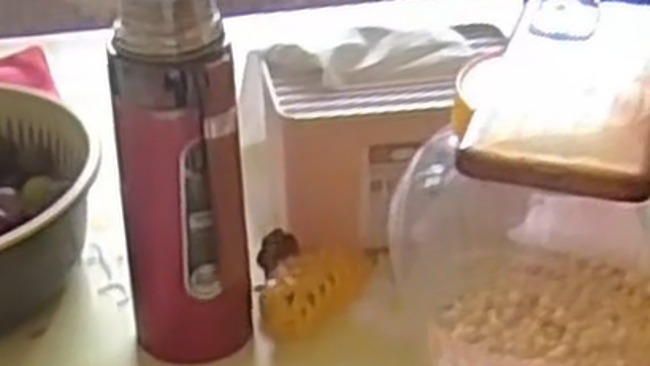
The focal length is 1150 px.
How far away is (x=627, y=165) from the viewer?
0.445 metres

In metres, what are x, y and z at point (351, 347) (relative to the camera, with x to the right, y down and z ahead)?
(0.015, 0.095, 0.658)

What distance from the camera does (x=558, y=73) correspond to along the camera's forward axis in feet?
1.657

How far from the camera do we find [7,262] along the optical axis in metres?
0.671

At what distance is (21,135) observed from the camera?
78.4cm

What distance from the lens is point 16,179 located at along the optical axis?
77.6cm

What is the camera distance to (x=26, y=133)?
0.784 meters

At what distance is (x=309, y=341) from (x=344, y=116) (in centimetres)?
13.6

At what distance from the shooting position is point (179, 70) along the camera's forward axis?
1.876ft

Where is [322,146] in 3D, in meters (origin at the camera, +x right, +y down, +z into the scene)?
(-0.002, -0.022, 0.693)

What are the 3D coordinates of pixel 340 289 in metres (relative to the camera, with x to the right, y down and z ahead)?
(0.009, 0.063, 0.681)

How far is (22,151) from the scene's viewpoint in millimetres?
779

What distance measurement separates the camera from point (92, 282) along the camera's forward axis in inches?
28.53
